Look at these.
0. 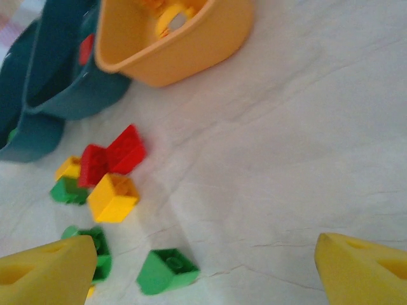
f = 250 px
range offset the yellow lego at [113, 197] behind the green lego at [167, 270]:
5.7cm
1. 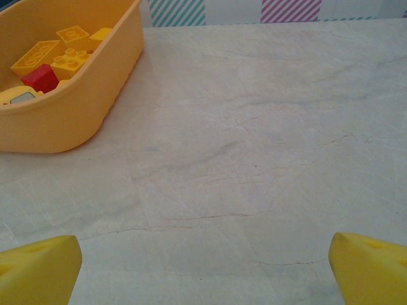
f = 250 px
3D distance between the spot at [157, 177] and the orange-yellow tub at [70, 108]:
8.6cm
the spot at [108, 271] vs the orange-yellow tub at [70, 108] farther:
the orange-yellow tub at [70, 108]
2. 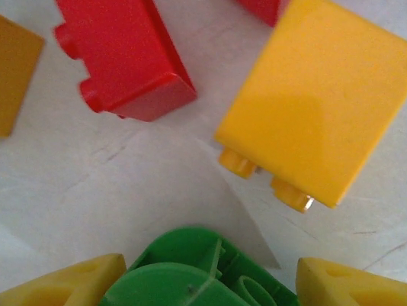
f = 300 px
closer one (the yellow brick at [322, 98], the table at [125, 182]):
the yellow brick
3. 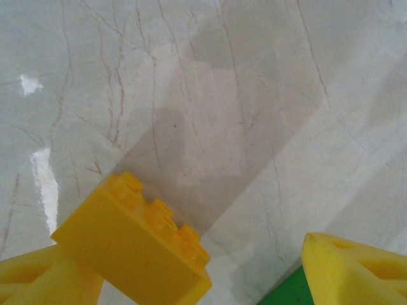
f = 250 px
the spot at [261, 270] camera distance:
11.8cm
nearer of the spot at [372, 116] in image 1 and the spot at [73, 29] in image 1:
the spot at [372, 116] in image 1
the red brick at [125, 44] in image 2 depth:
6.9cm
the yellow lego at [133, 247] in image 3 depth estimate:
7.6cm
